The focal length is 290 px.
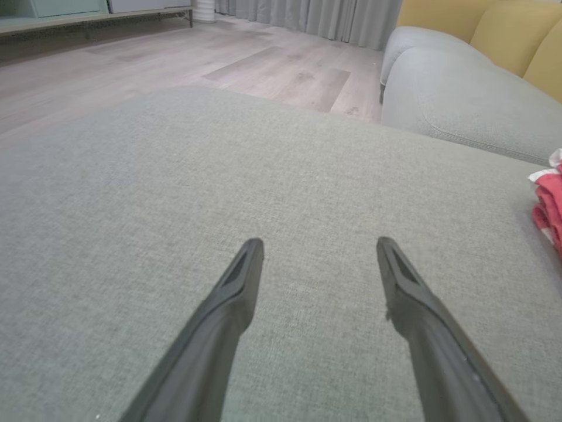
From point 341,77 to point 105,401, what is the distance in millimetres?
2236

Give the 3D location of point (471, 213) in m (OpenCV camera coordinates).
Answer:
(0.164, 0.001, 0.227)

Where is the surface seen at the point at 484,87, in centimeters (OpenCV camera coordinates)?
(55.2, -34.1, 71.6)

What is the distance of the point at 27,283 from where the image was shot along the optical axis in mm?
169

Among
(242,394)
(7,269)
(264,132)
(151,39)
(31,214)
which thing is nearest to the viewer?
(242,394)

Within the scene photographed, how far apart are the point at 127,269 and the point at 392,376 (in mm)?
159

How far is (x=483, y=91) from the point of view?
26.64 inches

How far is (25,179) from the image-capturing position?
0.789 ft

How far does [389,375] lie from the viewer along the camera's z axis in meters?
0.134

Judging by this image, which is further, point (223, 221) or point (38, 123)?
point (38, 123)

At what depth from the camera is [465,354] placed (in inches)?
2.27

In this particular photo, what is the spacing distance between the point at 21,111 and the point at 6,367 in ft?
4.479

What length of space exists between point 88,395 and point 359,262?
15.5 cm

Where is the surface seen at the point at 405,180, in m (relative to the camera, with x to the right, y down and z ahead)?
(0.119, -0.029, 0.260)

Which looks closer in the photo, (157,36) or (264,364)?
(264,364)

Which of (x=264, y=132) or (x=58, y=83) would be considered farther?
(x=58, y=83)

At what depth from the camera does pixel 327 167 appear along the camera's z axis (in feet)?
0.877

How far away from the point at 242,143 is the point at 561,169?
0.287 m

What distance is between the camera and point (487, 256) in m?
0.190

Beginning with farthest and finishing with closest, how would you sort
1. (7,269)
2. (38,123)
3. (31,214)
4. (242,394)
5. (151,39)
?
(151,39)
(38,123)
(31,214)
(7,269)
(242,394)

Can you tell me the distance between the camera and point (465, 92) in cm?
65.9

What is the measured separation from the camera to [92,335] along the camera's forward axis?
0.150m

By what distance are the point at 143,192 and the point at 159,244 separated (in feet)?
0.186
